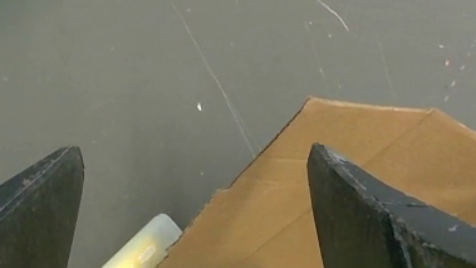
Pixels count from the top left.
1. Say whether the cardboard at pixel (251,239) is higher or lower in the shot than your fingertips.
lower
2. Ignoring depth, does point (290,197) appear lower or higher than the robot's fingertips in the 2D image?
lower
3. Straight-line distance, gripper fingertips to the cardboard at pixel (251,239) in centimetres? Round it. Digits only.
12
